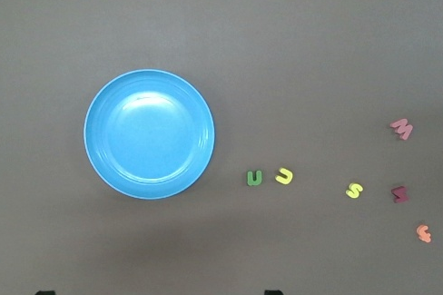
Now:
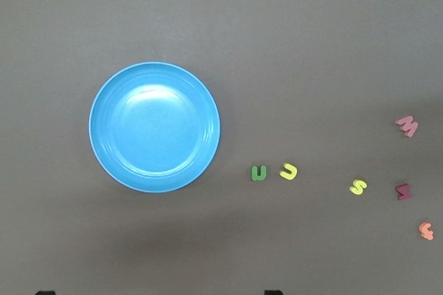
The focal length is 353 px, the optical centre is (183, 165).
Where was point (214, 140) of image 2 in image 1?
[209, 146]
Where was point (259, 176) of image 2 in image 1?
[254, 181]
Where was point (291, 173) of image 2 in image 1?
[287, 178]
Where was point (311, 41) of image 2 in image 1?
[304, 46]
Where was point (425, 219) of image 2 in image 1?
[422, 221]
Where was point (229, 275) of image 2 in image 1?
[226, 280]
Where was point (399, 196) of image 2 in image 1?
[396, 199]
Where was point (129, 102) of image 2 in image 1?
[124, 109]
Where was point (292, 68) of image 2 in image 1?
[286, 73]
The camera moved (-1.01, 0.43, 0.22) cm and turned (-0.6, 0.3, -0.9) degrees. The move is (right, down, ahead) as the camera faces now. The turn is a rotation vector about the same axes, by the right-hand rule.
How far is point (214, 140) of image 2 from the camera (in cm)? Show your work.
Match in image 1: (209, 146)
Lens distortion: small
With the camera's turn undone = (209, 146) rotated by (0.6, -0.3, 0.9) degrees = (207, 143)
Disparity in x = 207 - 214 = -7 px, too small to triangulate
Depth ~ 53.8 cm
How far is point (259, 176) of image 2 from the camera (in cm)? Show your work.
Match in image 1: (254, 181)
Lens distortion: small
With the camera's turn undone = (254, 181) rotated by (0.6, -0.3, 0.9) degrees = (252, 178)
Disparity in x = 252 - 259 = -7 px, too small to triangulate
Depth ~ 57.2 cm
